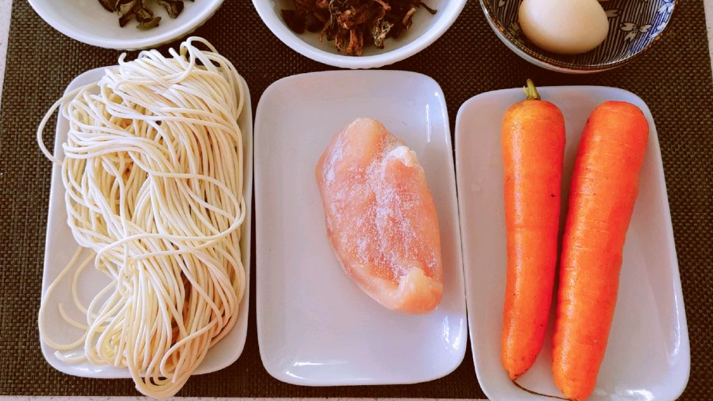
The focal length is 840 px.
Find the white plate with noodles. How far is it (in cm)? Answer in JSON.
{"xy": [98, 280], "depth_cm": 50.5}
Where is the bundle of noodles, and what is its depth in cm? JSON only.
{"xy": [156, 212], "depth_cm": 48.0}
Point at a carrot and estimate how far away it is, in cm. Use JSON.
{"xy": [595, 242], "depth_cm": 49.4}
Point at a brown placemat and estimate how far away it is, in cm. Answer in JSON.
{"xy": [461, 80], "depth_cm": 54.4}
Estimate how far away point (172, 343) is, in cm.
47.1
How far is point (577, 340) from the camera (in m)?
0.484
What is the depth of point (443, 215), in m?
0.510
